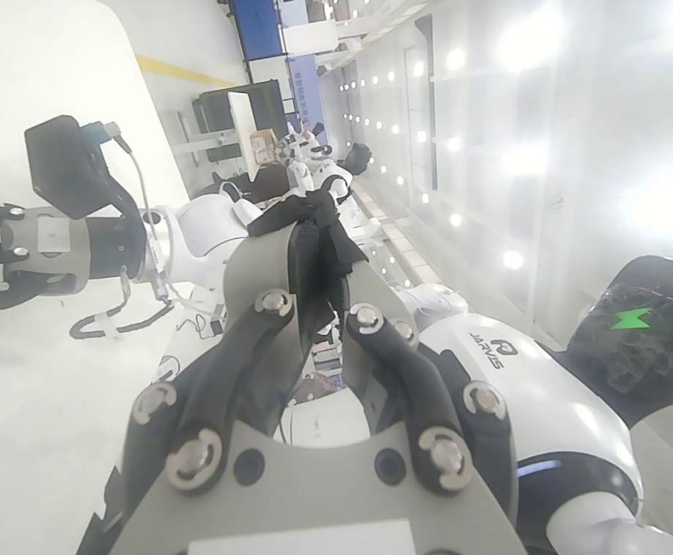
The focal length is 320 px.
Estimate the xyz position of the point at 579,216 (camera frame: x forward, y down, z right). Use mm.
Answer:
(4112, -804, 3037)

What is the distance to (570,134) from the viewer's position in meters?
3.933

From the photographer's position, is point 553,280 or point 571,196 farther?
point 553,280

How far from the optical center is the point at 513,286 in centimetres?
530.9

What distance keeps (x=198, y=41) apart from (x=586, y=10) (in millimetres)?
4416

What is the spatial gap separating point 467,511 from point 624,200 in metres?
4.903

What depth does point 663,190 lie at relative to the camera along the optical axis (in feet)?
11.048

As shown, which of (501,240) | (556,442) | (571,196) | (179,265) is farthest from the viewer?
(501,240)

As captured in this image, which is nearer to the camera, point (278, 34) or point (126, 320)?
point (126, 320)

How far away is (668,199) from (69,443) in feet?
15.880

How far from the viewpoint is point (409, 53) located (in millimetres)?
5767

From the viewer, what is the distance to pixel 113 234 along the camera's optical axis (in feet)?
0.892

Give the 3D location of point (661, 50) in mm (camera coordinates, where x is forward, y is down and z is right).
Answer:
(3016, -2251, 3193)

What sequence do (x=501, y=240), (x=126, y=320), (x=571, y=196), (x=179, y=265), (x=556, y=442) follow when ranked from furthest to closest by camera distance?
(x=501, y=240), (x=571, y=196), (x=126, y=320), (x=556, y=442), (x=179, y=265)

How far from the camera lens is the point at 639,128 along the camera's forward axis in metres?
3.351

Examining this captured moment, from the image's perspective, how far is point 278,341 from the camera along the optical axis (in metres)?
0.091

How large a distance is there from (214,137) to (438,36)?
5.128 metres

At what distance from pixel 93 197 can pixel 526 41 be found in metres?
5.664

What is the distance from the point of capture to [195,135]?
8.678ft

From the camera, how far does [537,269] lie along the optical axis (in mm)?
4848

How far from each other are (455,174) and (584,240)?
7.607 ft

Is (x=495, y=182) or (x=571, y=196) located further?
(x=495, y=182)

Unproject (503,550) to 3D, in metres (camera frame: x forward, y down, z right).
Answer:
(0.059, 0.042, 0.026)
